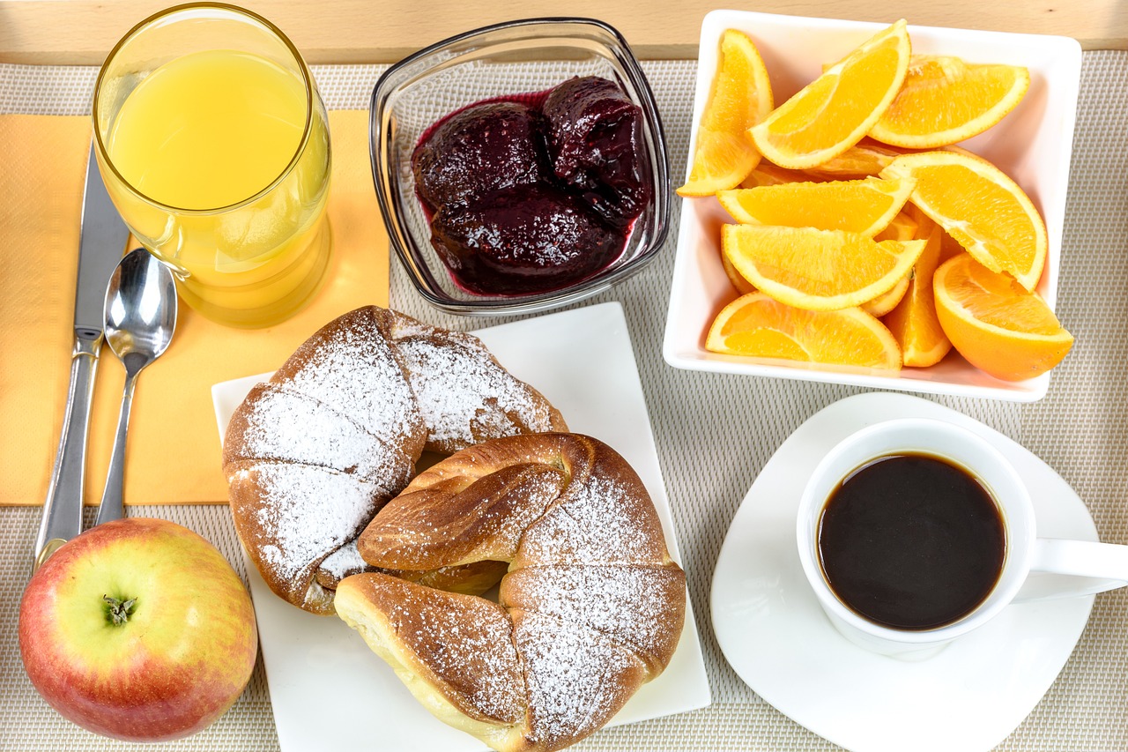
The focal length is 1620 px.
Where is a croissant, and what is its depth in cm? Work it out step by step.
Position in the image: (359, 442)
Edges: (241, 539), (480, 343)
Size in the image = sqrt((480 - 241)^2 + (539 - 343)^2) = 309 px
True size ≈ 10.7 cm
Distance from the camera = focal length * true size / size in the image = 1620 * 10.7 / 309 = 56.1 cm
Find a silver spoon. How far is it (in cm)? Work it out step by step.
Position in the image: (133, 348)
Edges: (108, 519), (147, 250)
Size in the image = sqrt((147 - 108)^2 + (519 - 250)^2) = 272 px
True size ≈ 10.0 cm
Distance from the camera = focal length * true size / size in the image = 1620 * 10.0 / 272 = 59.6 cm
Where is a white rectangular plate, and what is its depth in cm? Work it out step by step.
Position in the image: (341, 658)
Edges: (293, 750), (635, 367)
Size in the image = sqrt((635 - 293)^2 + (750 - 367)^2) = 513 px
True size ≈ 18.2 cm
Distance from the camera = focal length * true size / size in the image = 1620 * 18.2 / 513 = 57.5 cm
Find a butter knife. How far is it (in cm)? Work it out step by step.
Position in the image: (84, 364)
Edges: (36, 567), (93, 147)
Size in the image = sqrt((93 - 36)^2 + (567 - 147)^2) = 424 px
True size ≈ 15.7 cm
Distance from the camera = focal length * true size / size in the image = 1620 * 15.7 / 424 = 60.0 cm
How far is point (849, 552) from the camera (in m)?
0.55
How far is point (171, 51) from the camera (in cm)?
54.9
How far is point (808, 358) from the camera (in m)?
0.55
